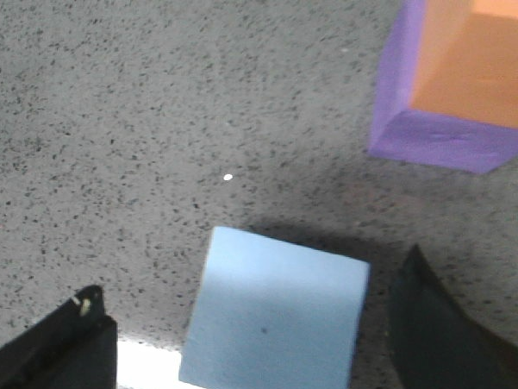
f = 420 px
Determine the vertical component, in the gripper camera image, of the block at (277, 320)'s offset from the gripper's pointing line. Approximately 2.5 cm down.
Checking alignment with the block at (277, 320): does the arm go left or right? Should be right.
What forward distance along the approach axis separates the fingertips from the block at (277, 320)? Something like 3.1 cm.
